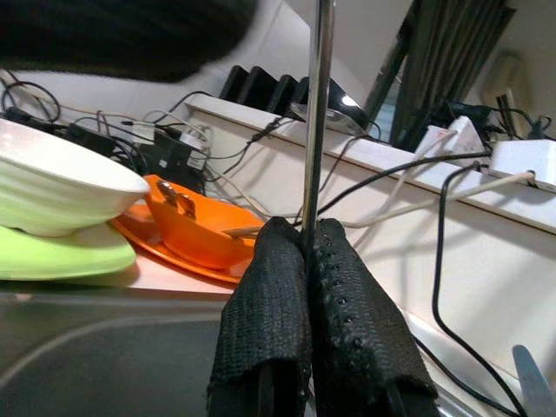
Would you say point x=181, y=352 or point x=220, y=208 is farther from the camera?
point x=220, y=208
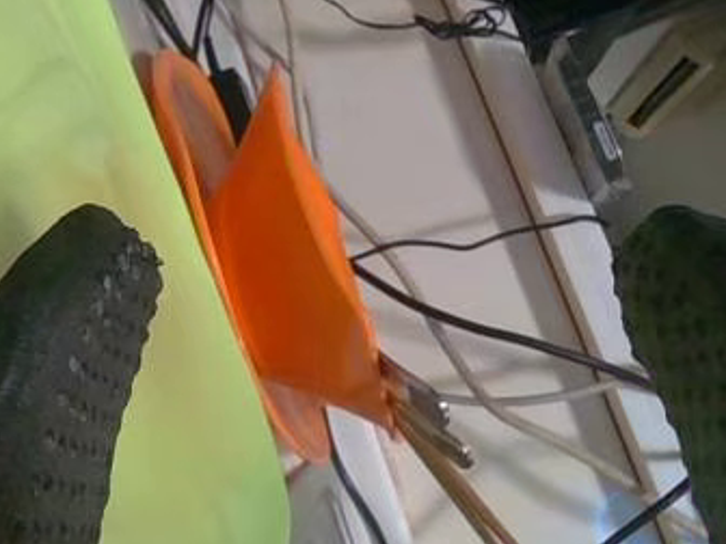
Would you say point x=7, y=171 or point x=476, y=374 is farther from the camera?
point x=476, y=374
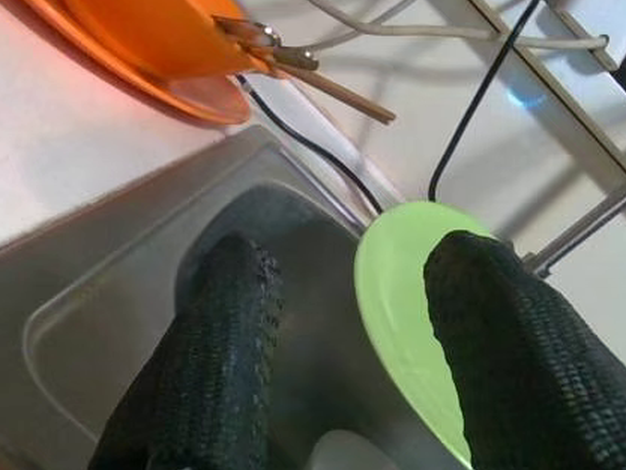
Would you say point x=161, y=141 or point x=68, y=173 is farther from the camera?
point x=161, y=141
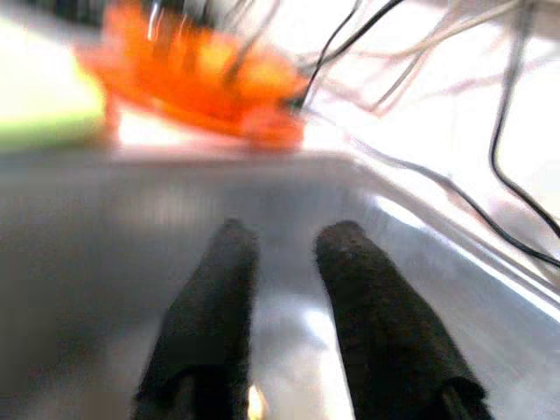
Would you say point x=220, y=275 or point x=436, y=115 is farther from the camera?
point x=436, y=115
